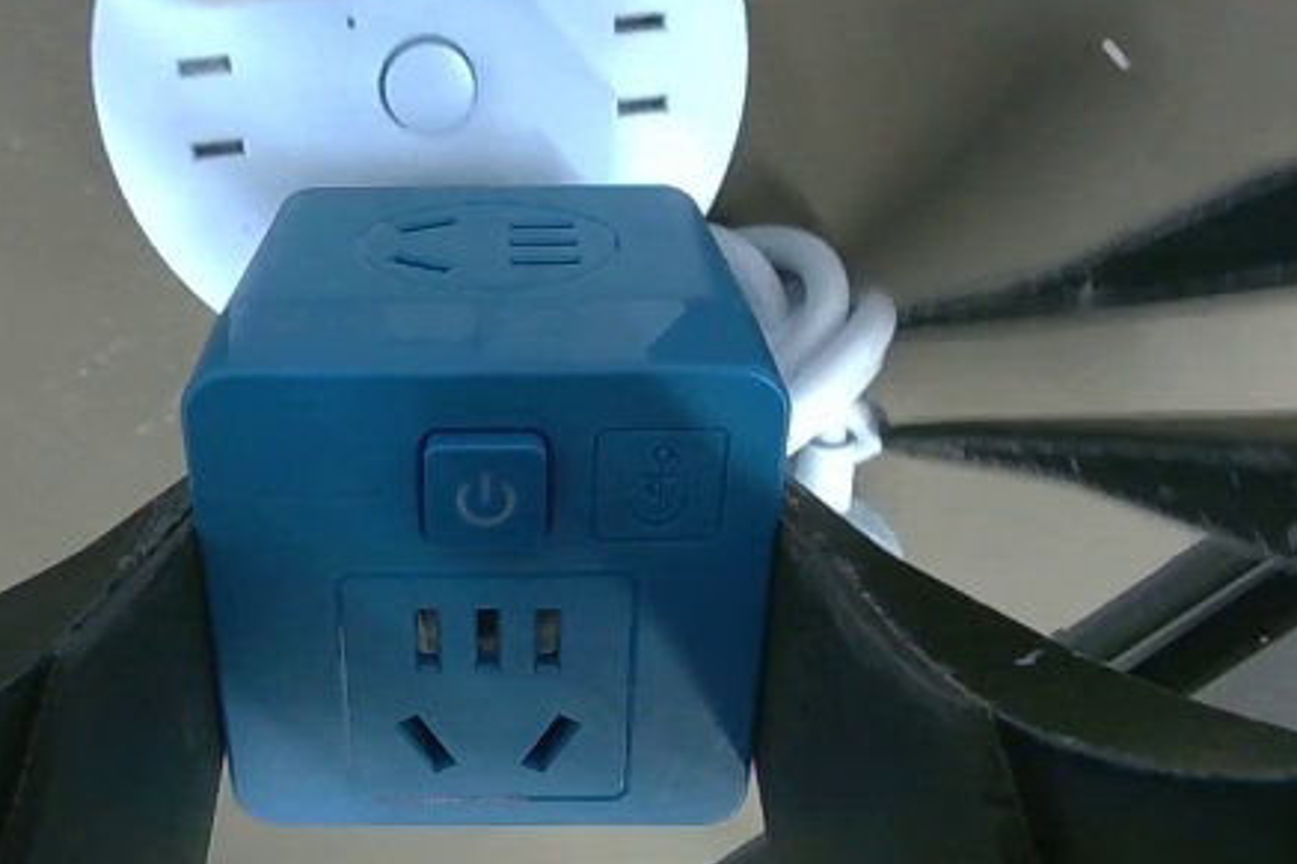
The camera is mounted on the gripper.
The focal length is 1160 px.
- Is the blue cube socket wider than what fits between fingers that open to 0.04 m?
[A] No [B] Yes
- B
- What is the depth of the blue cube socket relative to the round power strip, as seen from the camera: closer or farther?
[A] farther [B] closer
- B
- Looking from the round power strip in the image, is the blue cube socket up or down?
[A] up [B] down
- B
